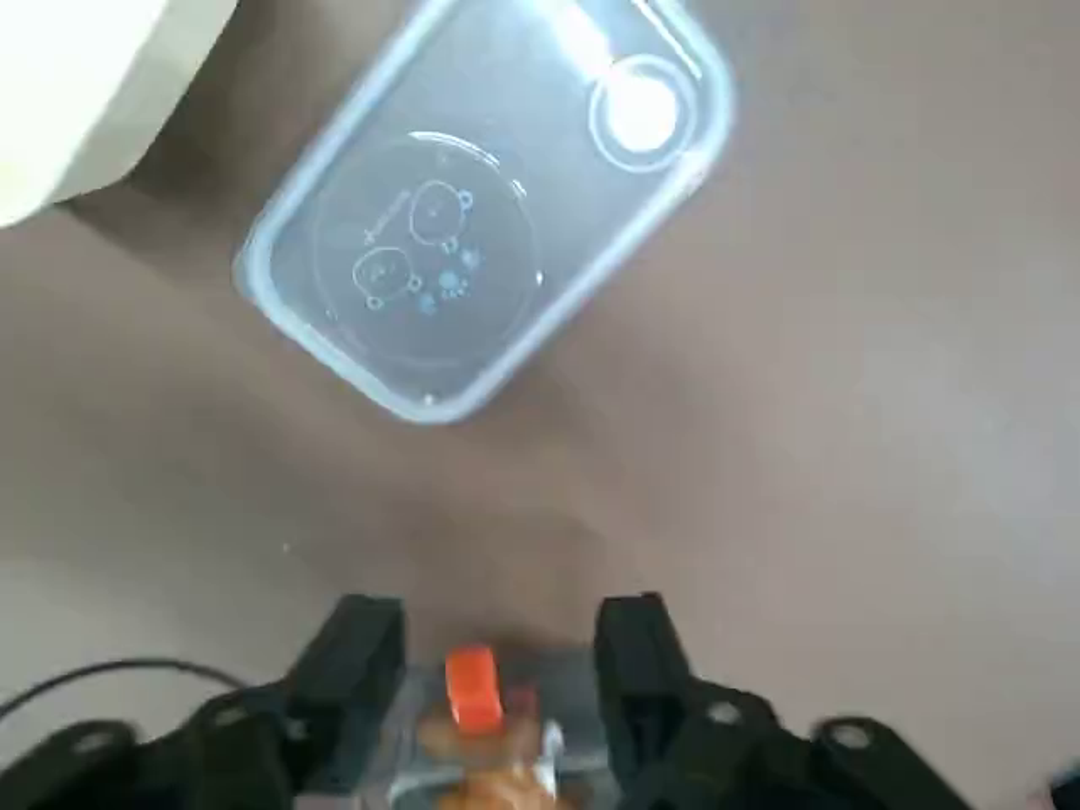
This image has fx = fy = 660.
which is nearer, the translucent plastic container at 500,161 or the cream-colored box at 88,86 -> the cream-colored box
